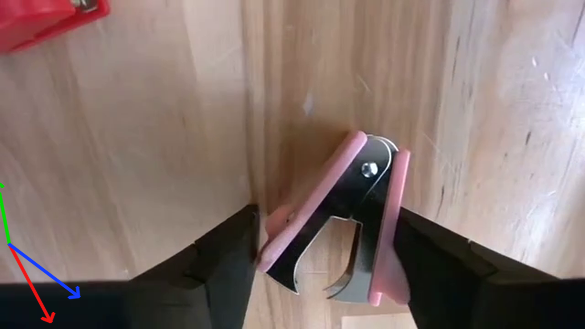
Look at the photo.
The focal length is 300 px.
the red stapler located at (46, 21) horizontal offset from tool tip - left: 8 centimetres
